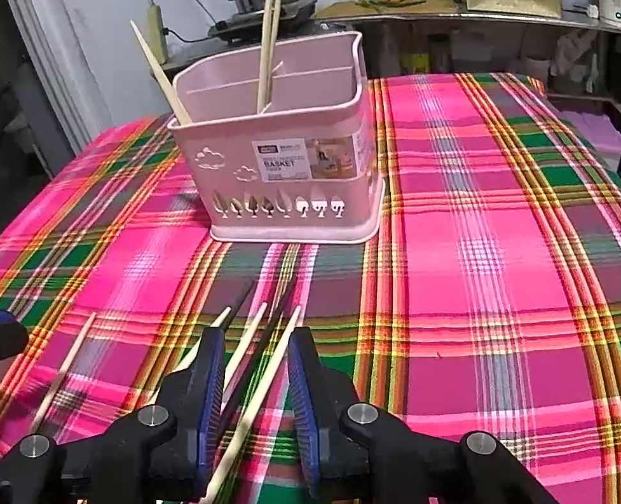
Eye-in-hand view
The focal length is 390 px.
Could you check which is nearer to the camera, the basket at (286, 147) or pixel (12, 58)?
the basket at (286, 147)

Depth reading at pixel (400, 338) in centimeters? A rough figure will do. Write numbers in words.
twenty-three centimetres

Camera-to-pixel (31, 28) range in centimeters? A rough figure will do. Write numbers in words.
eighty-nine centimetres

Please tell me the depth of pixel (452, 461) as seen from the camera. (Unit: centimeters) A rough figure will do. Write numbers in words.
seven centimetres

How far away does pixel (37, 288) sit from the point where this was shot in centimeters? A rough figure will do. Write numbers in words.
thirty-three centimetres

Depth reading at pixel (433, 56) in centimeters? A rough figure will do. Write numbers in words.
one hundred thirty-one centimetres

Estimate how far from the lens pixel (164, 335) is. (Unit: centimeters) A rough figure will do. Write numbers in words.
twenty-six centimetres

